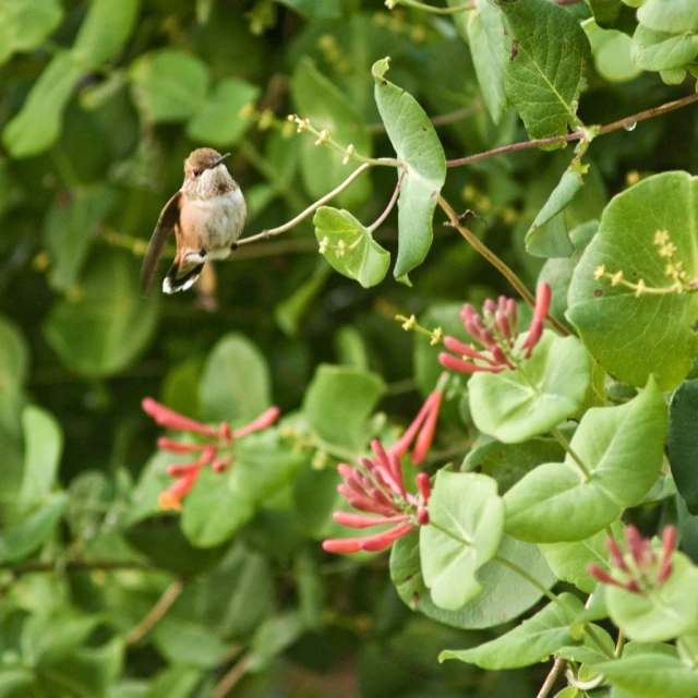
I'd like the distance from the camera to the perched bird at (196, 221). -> 30.7 inches
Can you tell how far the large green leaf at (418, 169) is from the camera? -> 28.6 inches
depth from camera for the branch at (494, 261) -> 29.5 inches
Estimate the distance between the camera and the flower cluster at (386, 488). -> 29.1 inches
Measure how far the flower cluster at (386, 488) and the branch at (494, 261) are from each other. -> 4.2 inches
